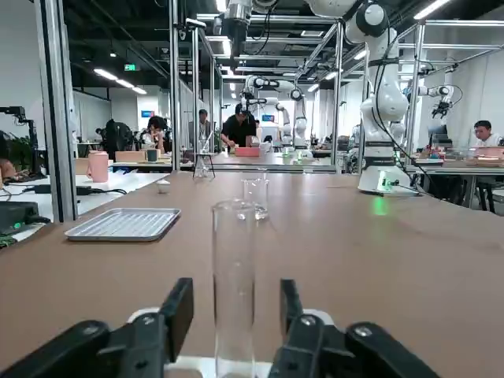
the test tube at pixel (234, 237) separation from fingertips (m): 0.04
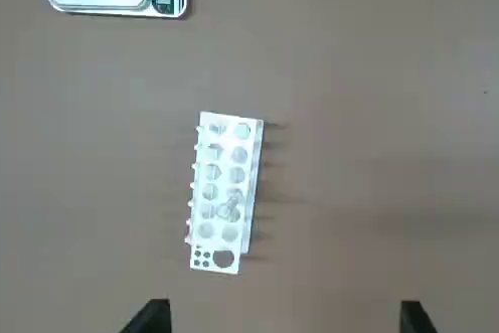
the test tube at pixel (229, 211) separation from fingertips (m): 0.40
